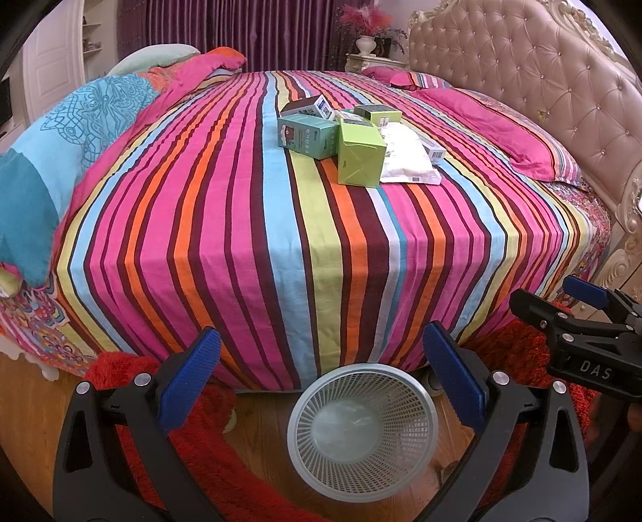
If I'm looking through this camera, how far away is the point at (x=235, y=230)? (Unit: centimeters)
Approx. 23.2cm.

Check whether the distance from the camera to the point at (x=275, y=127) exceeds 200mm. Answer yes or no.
Yes.

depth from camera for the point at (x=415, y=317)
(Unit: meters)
Approx. 0.313m.

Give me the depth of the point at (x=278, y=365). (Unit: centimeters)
Approx. 33.2cm.

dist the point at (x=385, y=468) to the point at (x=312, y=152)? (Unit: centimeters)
Approx. 56.4cm.

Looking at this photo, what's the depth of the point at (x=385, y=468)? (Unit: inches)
Approx. 13.3in.

